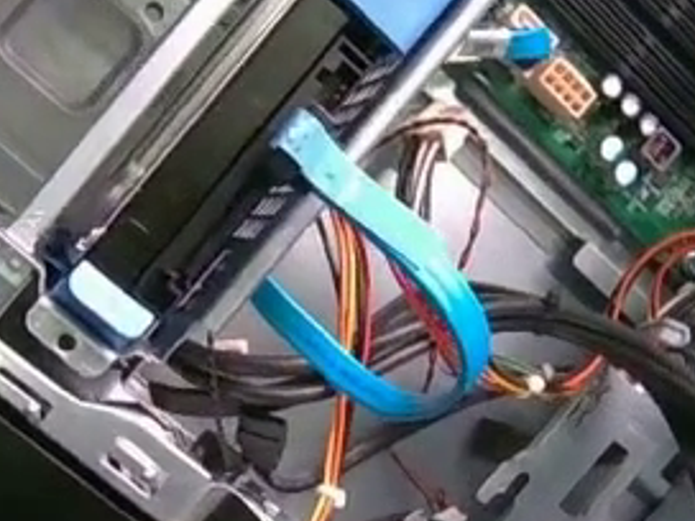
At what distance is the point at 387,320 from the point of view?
303mm

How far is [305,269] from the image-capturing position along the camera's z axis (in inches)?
13.47

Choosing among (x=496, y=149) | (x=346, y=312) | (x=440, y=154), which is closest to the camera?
(x=346, y=312)

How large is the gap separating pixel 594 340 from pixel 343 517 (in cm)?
11.2

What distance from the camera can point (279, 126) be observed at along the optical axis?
18.9 cm

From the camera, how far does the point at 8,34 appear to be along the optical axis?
0.317 meters

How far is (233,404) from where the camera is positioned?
0.918 ft

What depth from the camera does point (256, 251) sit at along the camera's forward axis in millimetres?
195

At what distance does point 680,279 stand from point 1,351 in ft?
0.892

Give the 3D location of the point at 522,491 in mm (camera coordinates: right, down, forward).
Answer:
(53, 71, 315)

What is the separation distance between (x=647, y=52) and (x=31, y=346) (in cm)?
25.1

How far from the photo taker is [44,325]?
17.4cm

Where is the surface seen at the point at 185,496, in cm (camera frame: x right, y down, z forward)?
(-2.9, 4.2, 17.3)

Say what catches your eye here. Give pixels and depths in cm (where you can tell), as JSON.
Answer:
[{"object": "blue flat cable", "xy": [399, 251]}, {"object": "disk", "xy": [228, 180], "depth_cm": 18.7}]

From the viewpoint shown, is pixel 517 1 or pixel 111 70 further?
pixel 517 1

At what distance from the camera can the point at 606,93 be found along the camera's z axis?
13.71 inches

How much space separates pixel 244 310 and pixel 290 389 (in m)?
0.066

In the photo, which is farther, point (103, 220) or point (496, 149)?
point (496, 149)
